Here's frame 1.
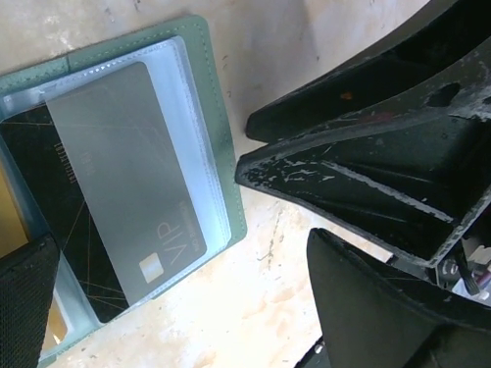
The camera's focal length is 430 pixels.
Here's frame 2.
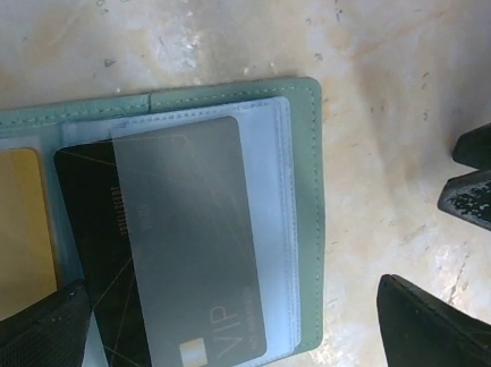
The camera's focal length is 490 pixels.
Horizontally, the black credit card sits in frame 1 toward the left.
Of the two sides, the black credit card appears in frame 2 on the left.
